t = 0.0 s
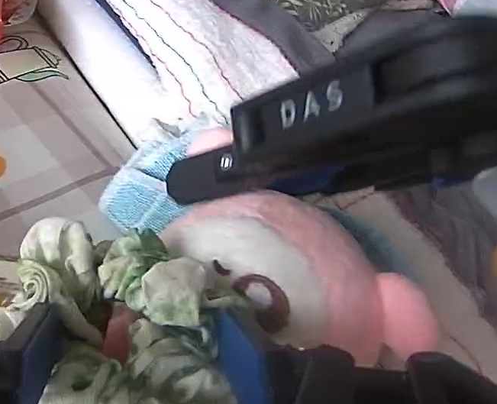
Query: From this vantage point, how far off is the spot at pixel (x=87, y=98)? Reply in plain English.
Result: Along the camera's viewing axis, the spot at pixel (x=87, y=98) is 36.2 cm out.
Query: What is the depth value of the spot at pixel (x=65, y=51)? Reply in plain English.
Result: As far as I can tell, the spot at pixel (x=65, y=51) is 39.7 cm from the camera.
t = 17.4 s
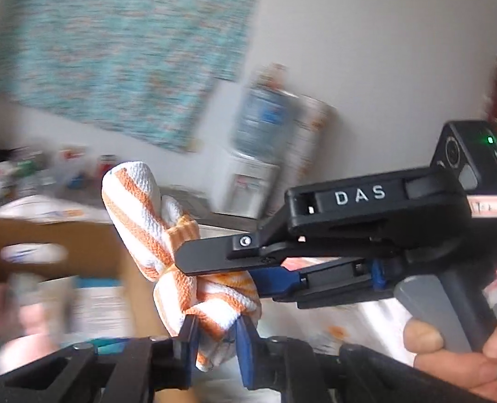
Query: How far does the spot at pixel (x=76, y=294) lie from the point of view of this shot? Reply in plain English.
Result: The z-distance from the camera to the spot at pixel (x=76, y=294) is 40.1 cm.
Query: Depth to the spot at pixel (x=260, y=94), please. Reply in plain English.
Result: The camera is separated from the spot at pixel (x=260, y=94) by 187.5 cm.
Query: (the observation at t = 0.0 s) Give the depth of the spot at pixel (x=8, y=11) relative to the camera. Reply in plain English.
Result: The range from the camera to the spot at pixel (x=8, y=11) is 37.8 cm.
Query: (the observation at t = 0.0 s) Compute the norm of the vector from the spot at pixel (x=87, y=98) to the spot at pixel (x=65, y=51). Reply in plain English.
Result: The spot at pixel (x=87, y=98) and the spot at pixel (x=65, y=51) are 6.3 cm apart.
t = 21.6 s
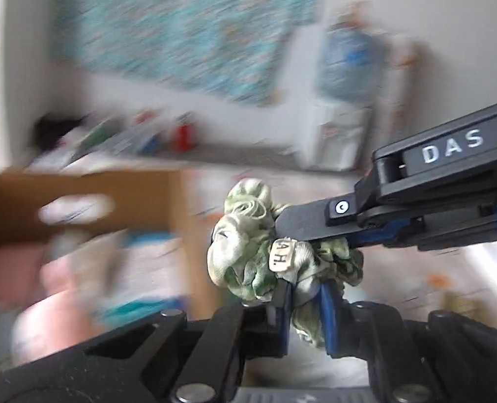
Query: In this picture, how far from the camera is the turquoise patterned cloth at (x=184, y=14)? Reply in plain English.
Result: The camera depth at the turquoise patterned cloth at (x=184, y=14) is 172.7 cm.
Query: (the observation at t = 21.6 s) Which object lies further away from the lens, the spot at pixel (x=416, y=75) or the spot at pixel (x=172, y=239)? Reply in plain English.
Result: Ranking the spot at pixel (x=416, y=75) and the spot at pixel (x=172, y=239) by depth, the farther comes out as the spot at pixel (x=416, y=75).
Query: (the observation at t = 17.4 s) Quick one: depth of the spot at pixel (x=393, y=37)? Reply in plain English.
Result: The camera is separated from the spot at pixel (x=393, y=37) by 213.8 cm.
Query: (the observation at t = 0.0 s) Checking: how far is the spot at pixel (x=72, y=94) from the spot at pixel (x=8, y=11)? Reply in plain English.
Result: Between the spot at pixel (x=72, y=94) and the spot at pixel (x=8, y=11), the distance is 9.4 cm.
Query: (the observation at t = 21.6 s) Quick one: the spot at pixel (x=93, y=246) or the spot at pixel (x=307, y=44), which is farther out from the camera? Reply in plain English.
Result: Looking at the spot at pixel (x=307, y=44) and the spot at pixel (x=93, y=246), the one further back is the spot at pixel (x=307, y=44).
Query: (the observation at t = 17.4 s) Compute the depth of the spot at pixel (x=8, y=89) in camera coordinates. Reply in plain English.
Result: The range from the camera to the spot at pixel (x=8, y=89) is 150.1 cm.
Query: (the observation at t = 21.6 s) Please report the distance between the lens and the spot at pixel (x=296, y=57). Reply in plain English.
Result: The z-distance from the camera to the spot at pixel (x=296, y=57) is 191.6 cm.
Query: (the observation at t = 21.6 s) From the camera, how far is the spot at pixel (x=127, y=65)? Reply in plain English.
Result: From where the picture was taken, the spot at pixel (x=127, y=65) is about 179.4 cm away.
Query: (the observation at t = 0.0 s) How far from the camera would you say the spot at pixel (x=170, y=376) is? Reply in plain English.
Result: The z-distance from the camera to the spot at pixel (x=170, y=376) is 13.3 cm.
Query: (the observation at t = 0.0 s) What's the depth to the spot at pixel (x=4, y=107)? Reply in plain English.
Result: Looking through the camera, the spot at pixel (x=4, y=107) is about 32.4 cm away.
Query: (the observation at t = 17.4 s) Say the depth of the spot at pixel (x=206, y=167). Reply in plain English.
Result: The camera depth at the spot at pixel (x=206, y=167) is 217.7 cm.
